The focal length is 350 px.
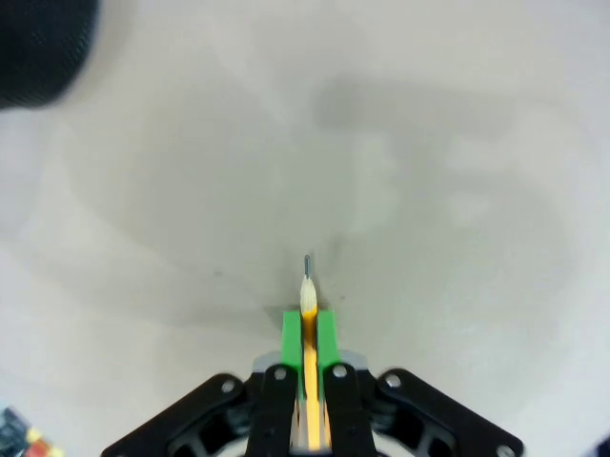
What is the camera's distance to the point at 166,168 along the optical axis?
142 millimetres

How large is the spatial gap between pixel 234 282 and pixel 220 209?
0.036 m

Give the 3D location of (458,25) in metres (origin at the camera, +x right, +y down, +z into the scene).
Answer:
(0.062, -0.086, 0.111)

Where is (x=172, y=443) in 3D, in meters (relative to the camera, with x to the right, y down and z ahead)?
(-0.037, 0.057, 0.080)

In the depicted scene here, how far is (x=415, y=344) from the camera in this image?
0.555 feet

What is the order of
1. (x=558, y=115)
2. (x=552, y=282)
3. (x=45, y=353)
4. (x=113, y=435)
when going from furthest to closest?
(x=113, y=435), (x=45, y=353), (x=552, y=282), (x=558, y=115)

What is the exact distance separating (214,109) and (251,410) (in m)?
0.115

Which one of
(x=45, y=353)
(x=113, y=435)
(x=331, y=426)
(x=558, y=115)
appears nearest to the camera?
(x=331, y=426)

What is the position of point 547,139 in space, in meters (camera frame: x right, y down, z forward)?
(0.110, -0.045, 0.125)

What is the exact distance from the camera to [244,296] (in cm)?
16.4

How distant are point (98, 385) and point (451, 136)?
266 mm

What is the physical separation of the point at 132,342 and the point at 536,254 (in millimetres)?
227

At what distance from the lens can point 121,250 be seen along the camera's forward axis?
6.27 inches

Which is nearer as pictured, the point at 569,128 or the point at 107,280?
the point at 569,128

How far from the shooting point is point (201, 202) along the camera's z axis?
0.147 metres

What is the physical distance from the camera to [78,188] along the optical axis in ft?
0.485

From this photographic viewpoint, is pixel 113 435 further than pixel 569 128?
Yes

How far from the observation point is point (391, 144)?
13.3 centimetres

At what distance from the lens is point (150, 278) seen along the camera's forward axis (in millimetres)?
164

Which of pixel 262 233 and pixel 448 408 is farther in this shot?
pixel 262 233

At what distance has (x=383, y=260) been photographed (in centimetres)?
15.2

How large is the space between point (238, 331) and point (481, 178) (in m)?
0.138

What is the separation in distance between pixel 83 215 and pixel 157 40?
0.095m
